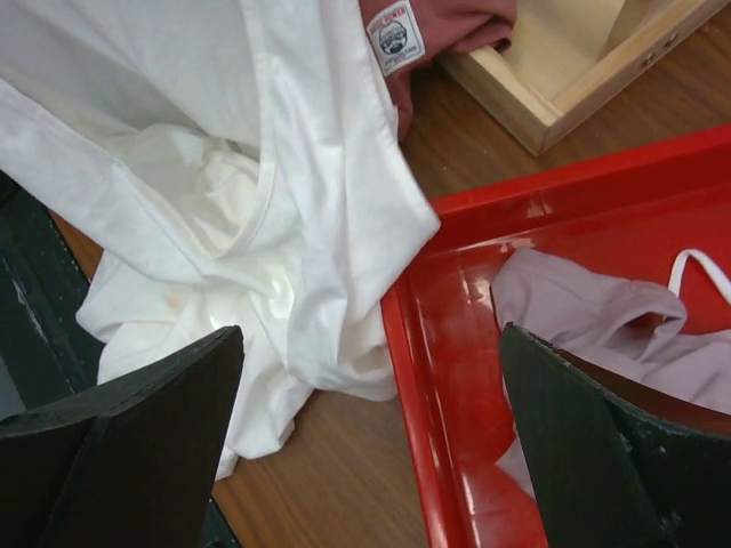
farther from lens, the spot at pixel 75,436 or the spot at pixel 183,434: the spot at pixel 183,434
mauve cloth in view: yes
the spot at pixel 633,396/the spot at pixel 434,39 closer to camera: the spot at pixel 633,396
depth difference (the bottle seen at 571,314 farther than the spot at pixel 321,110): not in the image
